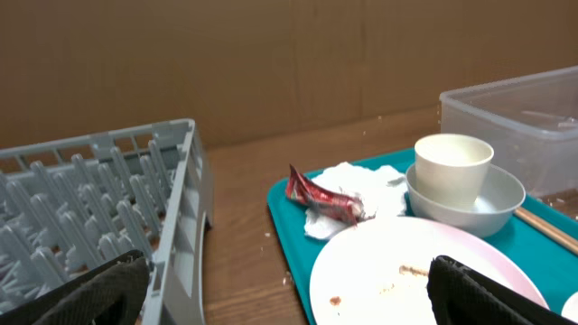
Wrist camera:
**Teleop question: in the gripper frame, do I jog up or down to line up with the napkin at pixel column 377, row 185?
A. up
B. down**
B

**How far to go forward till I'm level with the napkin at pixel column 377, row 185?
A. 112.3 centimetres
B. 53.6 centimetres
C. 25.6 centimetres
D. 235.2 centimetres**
C

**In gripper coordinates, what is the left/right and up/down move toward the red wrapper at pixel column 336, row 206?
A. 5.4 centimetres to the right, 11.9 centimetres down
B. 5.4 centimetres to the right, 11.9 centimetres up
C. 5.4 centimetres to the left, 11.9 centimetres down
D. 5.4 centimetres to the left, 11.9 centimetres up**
A

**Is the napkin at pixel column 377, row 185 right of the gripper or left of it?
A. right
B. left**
A

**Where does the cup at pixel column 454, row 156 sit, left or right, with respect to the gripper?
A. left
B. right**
B

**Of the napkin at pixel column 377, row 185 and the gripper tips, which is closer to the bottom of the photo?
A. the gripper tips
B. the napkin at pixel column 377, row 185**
A

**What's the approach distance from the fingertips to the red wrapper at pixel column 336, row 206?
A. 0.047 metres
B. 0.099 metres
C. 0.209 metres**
C

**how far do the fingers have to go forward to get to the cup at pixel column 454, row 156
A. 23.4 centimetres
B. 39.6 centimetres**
A

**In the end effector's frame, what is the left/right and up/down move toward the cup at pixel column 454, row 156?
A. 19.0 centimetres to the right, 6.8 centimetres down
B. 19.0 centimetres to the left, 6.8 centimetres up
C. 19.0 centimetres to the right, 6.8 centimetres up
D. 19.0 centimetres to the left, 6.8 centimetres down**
A

